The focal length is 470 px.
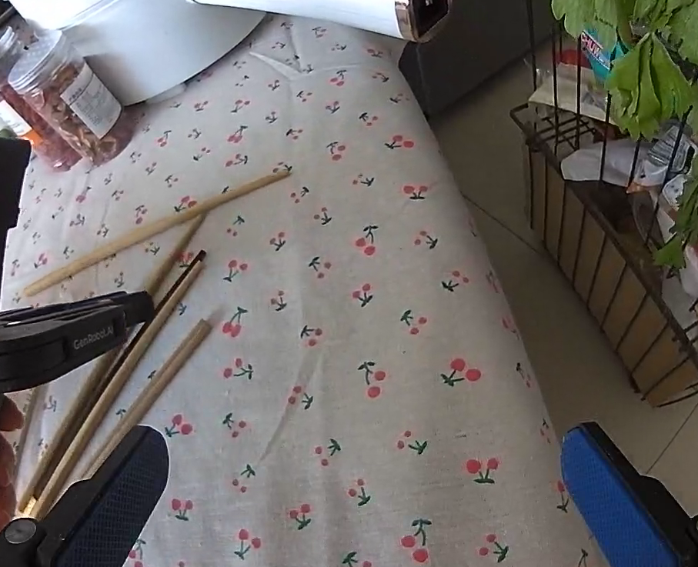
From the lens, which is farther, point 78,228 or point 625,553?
point 78,228

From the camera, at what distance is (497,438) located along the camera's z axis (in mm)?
188

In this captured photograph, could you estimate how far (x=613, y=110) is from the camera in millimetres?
129

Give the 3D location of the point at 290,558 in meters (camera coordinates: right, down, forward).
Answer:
(-0.027, 0.122, 0.185)

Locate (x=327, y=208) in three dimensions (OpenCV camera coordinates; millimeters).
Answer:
(-13, -43, 274)

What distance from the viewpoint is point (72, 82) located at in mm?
301

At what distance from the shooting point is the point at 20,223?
371 mm

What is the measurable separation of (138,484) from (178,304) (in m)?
0.195

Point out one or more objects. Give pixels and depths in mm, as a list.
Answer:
- rack (618,285): 356 mm

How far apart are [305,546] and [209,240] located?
0.190m

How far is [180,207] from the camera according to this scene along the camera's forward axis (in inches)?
12.24

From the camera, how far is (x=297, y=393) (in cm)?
22.5

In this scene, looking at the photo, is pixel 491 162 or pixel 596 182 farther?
pixel 491 162

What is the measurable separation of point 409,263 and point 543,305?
0.344m

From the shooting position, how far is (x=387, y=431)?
202 mm

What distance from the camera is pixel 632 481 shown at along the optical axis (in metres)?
0.075

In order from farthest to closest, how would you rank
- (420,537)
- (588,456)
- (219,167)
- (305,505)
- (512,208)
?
(512,208), (219,167), (305,505), (420,537), (588,456)

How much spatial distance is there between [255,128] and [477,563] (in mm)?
307
